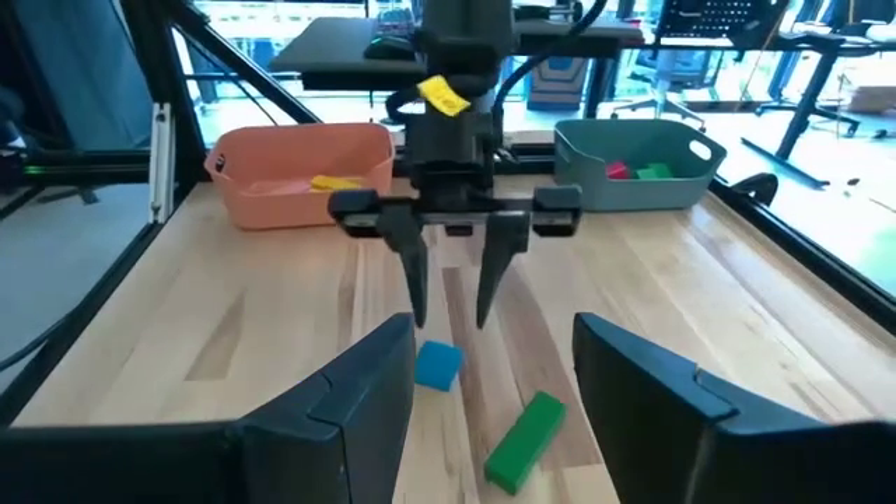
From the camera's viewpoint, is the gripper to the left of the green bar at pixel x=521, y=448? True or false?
true
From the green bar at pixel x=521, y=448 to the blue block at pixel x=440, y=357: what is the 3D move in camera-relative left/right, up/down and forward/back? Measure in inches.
2.2 in to the left, 1.9 in up and 2.2 in forward
